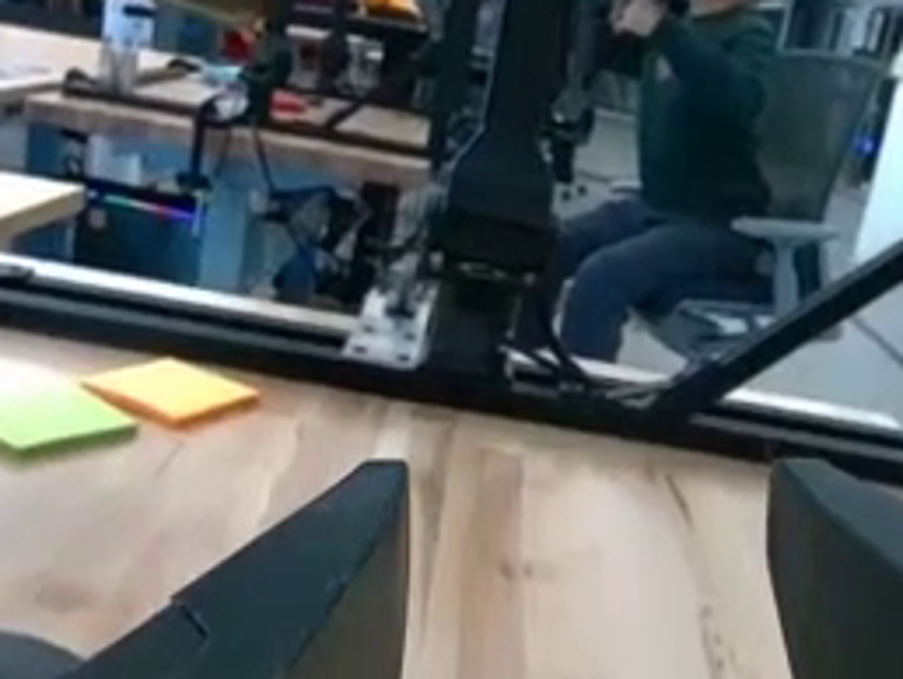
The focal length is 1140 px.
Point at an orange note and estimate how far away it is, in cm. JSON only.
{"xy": [162, 390], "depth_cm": 69.0}
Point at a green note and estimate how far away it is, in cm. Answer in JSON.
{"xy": [40, 421], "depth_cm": 61.2}
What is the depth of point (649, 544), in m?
0.615
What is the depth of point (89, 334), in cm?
76.4
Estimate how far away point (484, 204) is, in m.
0.729
